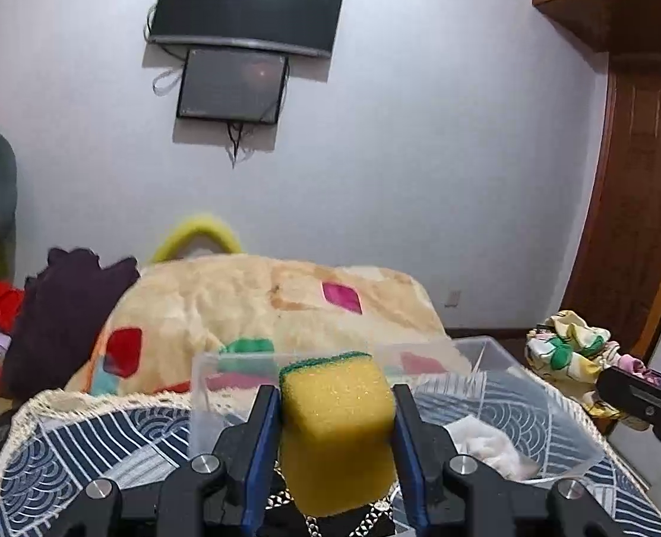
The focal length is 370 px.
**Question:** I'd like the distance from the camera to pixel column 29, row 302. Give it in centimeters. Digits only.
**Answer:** 55

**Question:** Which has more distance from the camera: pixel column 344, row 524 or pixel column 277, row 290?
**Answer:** pixel column 277, row 290

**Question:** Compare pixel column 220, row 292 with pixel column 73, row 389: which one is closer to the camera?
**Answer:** pixel column 73, row 389

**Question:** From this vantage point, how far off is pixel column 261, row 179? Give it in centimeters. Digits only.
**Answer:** 145

